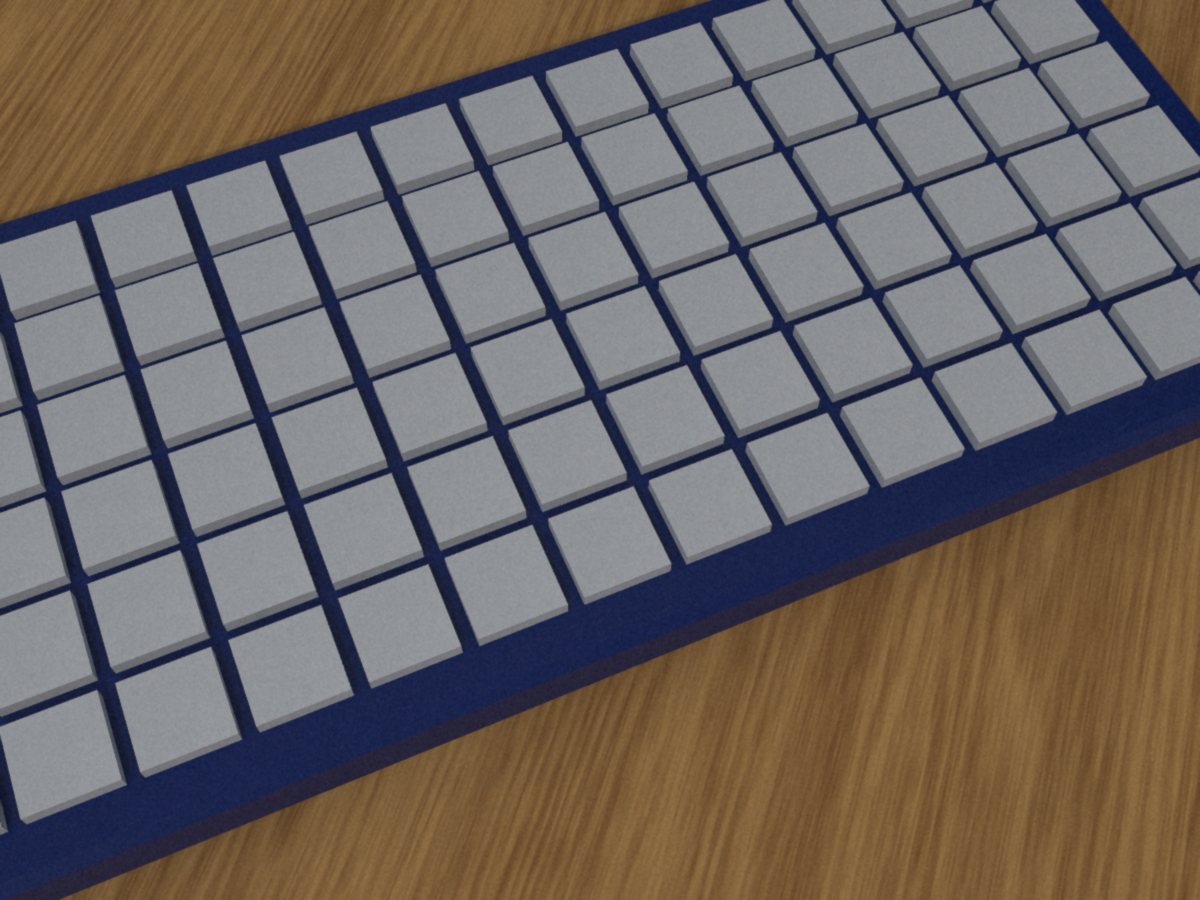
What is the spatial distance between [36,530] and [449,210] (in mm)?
96

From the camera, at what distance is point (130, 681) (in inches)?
9.41

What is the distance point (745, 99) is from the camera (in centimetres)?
29.9

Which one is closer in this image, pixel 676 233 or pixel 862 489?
pixel 862 489

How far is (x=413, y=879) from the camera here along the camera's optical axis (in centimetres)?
24.1

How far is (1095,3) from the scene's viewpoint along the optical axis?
0.316 metres

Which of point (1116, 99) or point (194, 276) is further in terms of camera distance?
point (1116, 99)

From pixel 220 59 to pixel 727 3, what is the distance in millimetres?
113

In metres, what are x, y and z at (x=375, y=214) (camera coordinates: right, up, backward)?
(-0.043, 0.046, -0.285)

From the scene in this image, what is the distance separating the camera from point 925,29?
12.13 inches

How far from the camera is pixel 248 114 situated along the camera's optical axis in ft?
1.046

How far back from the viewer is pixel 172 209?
0.936 feet

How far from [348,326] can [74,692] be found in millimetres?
82

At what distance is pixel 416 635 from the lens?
24.3cm

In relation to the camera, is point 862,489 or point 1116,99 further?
point 1116,99

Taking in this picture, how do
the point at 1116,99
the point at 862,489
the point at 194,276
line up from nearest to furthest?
the point at 862,489 → the point at 194,276 → the point at 1116,99

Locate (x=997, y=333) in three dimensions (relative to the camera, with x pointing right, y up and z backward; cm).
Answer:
(7.4, 2.2, -27.2)

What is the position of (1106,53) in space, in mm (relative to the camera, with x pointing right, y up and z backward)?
(105, 82, -305)

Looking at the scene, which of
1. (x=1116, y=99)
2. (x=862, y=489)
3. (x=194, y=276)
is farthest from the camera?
(x=1116, y=99)

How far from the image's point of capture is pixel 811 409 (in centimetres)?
26.7

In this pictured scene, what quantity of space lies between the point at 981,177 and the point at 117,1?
0.645 feet

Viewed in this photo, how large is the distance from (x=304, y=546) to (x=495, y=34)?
0.137 m

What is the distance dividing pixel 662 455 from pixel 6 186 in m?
0.155
